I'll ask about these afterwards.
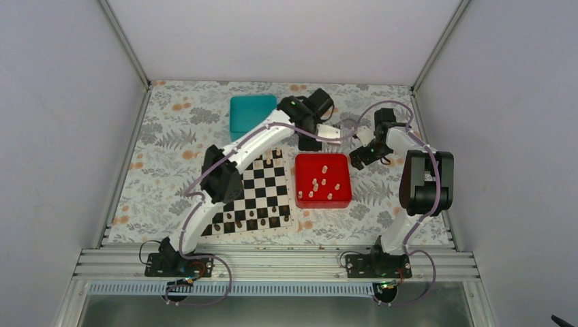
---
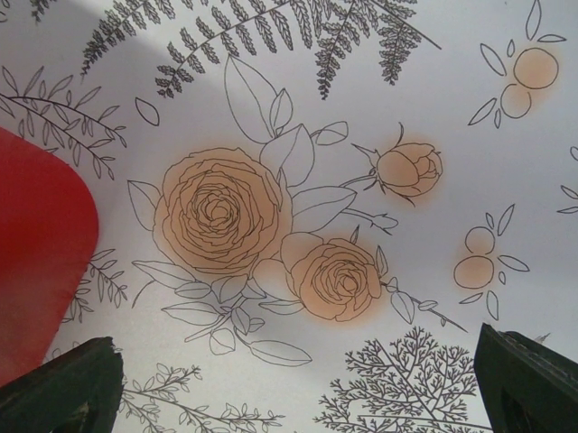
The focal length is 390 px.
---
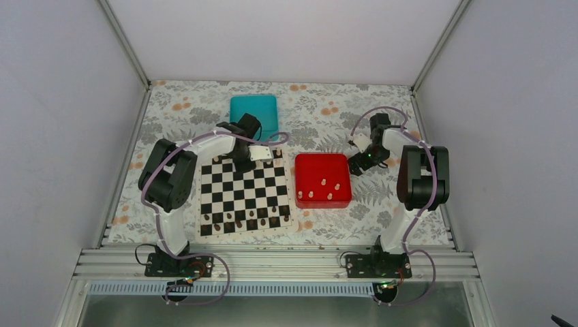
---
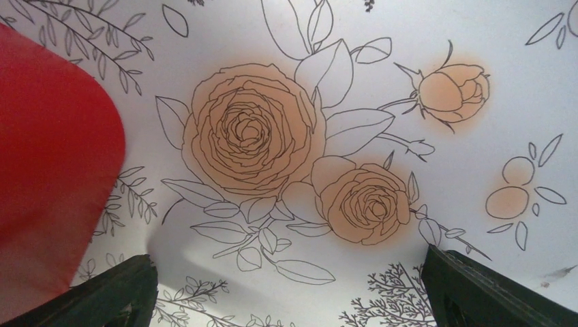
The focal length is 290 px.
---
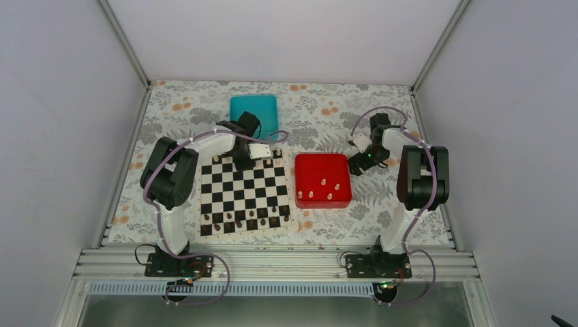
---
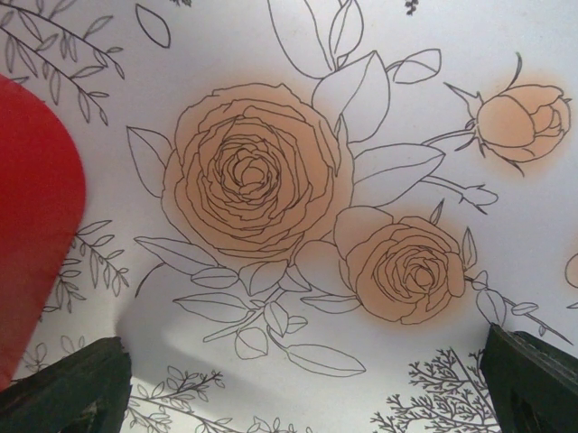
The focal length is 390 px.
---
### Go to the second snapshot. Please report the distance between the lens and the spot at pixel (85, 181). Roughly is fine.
5 inches

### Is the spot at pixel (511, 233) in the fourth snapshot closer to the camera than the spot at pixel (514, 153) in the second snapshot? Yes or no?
yes

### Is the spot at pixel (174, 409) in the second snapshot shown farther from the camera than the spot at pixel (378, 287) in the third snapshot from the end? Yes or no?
yes

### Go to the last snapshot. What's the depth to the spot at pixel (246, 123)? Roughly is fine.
3 inches

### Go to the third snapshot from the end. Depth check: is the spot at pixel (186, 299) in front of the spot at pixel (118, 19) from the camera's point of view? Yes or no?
no

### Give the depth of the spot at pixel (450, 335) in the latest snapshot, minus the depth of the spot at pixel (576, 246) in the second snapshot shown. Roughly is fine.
-1 inch

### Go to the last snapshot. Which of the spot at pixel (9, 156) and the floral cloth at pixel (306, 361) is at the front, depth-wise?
the spot at pixel (9, 156)

